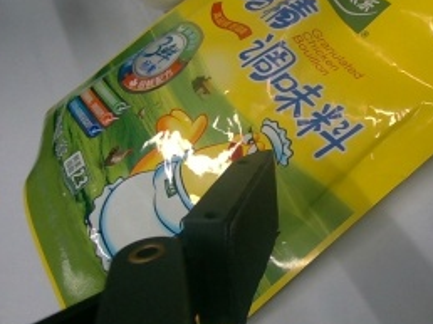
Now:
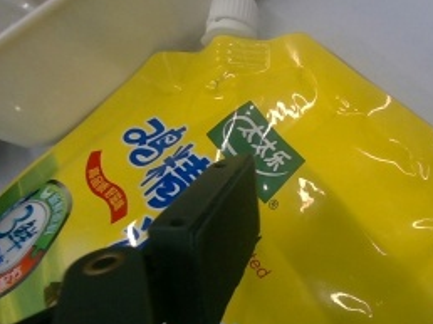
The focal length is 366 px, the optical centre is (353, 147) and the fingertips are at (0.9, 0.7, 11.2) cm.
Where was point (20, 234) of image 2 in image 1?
[166, 52]
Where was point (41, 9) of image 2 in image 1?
out of view
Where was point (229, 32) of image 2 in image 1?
out of view
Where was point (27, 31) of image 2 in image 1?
out of view
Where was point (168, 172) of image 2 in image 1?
[283, 7]
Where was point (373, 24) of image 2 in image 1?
out of view
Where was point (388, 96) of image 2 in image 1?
out of view
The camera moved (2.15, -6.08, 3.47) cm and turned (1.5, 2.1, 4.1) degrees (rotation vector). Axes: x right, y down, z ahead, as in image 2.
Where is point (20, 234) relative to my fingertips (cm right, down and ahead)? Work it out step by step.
Match in image 1: (166, 52)
Lens distortion: small
Without the rotation = (166, 52) rotated by (-1.5, -2.1, -4.1) degrees = (144, 75)
Shift in y = 75 - 234 = -159 px
Pixels from centre = 75 - 147 = -72 px
Depth = (focal length * move down - pixels from centre * move ahead) / shift = (366 * (-6.08) - (-72) * 3.47) / (-159) = (-2225.28 - (-249.84)) / (-159) = -1975.44 / (-159) = 12.4 cm
Right of the camera = (x - centre x) * depth / focal length = (20 - 353) * 12.4 / 366 = -11.3 cm
Down from the camera = (y - centre y) * depth / focal length = (234 - 147) * 12.4 / 366 = 2.9 cm
From the fingertips = (right, down, depth) - fingertips = (-11.3, 2.9, 12.4) - (0.9, 0.7, 11.2) = (-12.2, 2.2, 1.2) cm
Between the fingers? no
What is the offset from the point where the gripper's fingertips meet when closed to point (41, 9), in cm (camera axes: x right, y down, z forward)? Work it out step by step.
Match in image 1: out of view, so can't triangulate
Estimated depth ≈ 11.9 cm
Right of the camera ≈ -10.3 cm
Down from the camera ≈ -4.5 cm
From the fingertips = (right, down, depth) - fingertips = (-10.3, -4.5, 11.9) - (0.9, 0.7, 11.2) = (-11.2, -5.2, 0.7) cm
Between the fingers? no
